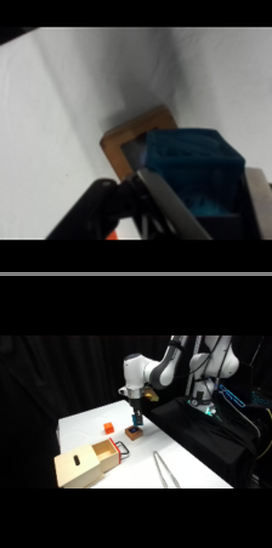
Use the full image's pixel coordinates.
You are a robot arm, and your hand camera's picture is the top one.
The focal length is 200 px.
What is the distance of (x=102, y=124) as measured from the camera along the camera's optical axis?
0.869 ft

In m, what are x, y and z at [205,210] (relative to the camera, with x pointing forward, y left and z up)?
(0.119, -0.041, -0.044)

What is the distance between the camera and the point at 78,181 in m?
0.288

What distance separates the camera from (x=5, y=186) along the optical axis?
11.60 inches

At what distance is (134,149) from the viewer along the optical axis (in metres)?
0.233

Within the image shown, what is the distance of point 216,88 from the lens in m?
0.247

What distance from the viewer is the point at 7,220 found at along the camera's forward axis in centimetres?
30.9

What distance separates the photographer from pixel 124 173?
0.241 meters

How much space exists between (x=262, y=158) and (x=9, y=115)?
1.100 ft

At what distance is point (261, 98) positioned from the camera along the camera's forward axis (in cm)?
24.7

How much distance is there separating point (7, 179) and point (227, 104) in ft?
1.026

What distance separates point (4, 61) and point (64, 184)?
0.570 ft

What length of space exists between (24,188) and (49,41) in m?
0.200

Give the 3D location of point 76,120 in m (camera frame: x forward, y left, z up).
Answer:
(0.266, 0.076, 0.020)

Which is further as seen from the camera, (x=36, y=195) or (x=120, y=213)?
(x=36, y=195)

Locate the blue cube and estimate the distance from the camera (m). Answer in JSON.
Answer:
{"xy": [195, 167], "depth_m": 0.114}

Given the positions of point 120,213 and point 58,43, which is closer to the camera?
point 120,213

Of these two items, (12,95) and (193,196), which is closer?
(193,196)
